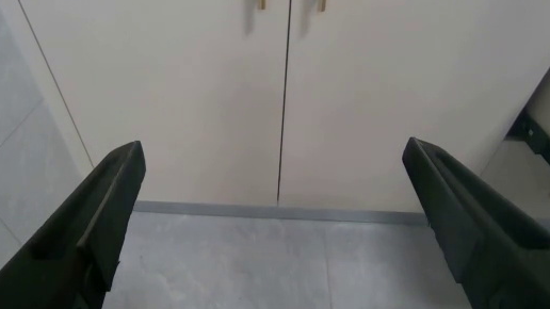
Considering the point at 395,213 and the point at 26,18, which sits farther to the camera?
the point at 395,213

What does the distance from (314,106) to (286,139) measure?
0.094 metres

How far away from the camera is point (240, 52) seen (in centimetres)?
57.8

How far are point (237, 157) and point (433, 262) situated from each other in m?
0.553

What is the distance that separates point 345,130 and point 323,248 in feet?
1.161

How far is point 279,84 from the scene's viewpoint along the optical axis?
2.030ft

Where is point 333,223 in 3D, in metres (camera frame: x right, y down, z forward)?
(0.157, 0.189, 0.956)

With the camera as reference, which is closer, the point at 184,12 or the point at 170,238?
the point at 184,12

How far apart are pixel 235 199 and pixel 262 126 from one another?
0.231 metres

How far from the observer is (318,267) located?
84.8 cm

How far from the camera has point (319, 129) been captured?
68.5 centimetres

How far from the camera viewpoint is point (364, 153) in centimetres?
72.6

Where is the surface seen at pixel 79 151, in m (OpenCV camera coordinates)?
(-0.423, -0.006, 0.723)

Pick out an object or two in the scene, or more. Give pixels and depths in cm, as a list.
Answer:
- cupboard doors (284,78): 61.1 cm

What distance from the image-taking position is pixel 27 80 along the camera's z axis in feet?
1.918

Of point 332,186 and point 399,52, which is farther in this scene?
point 332,186

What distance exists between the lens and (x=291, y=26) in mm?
549

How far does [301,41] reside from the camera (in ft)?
1.853
